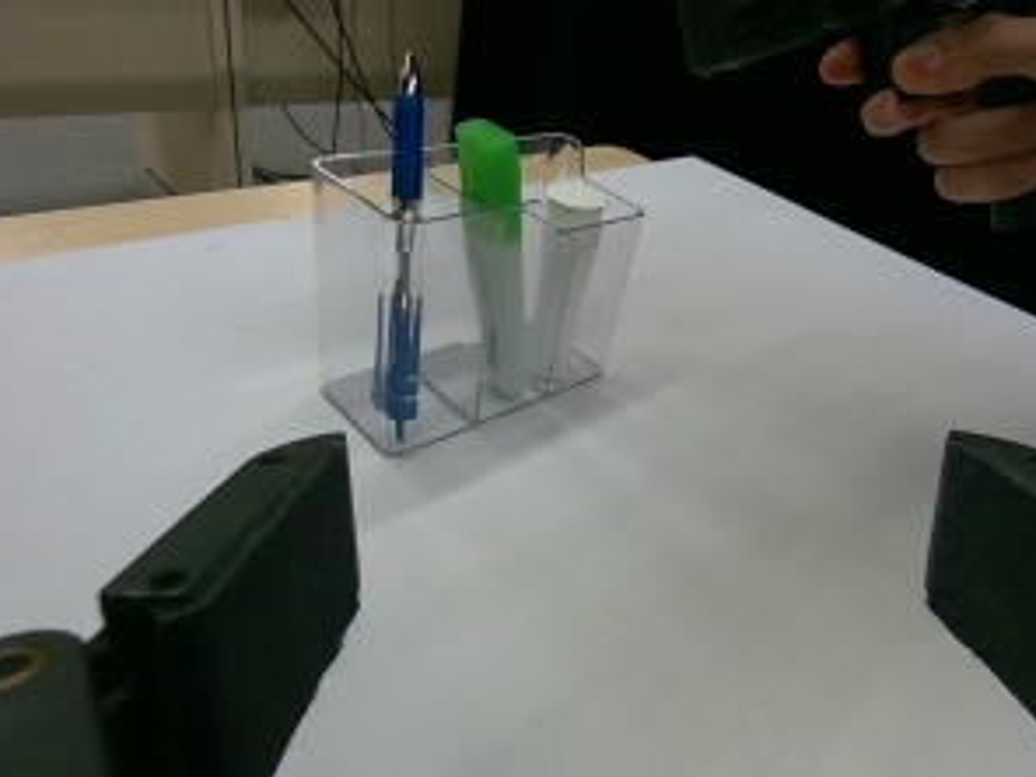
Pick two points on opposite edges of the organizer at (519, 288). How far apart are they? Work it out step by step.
True span: about 13.1 cm
Edges: (319, 309), (625, 278)
Span in pixels = sqrt((625 - 319)^2 + (309 - 278)^2) = 308 px
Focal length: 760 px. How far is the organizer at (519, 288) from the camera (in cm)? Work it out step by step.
Distance = focal length * true span / span in pixels = 760 * 13.1 / 308 = 32.3 cm
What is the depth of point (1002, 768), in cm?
23.9
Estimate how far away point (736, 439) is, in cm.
35.9
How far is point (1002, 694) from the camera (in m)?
0.263
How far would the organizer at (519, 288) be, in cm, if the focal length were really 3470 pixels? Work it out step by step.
Distance = focal length * true span / span in pixels = 3470 * 13.1 / 308 = 147.6 cm
